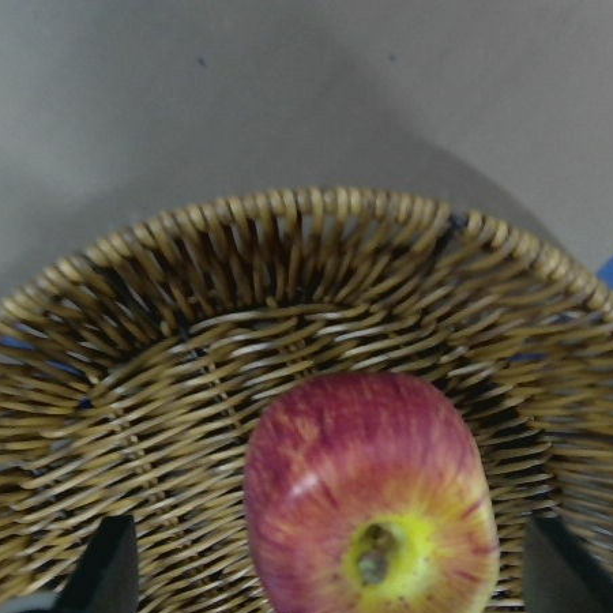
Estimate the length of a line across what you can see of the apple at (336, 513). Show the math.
Physical size ≈ 6.9 cm
Edges: (245, 513), (492, 513)
Size in the image = 492 - 245 = 247 px
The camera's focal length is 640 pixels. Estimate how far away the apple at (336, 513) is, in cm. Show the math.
Depth = focal length * physical size / size in the image = 640 * 6.9 / 247 = 17.9 cm
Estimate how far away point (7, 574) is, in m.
0.22
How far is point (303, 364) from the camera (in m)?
0.21
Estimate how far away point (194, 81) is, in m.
0.19
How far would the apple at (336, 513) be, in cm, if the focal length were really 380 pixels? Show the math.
Depth = focal length * physical size / size in the image = 380 * 6.9 / 247 = 10.6 cm
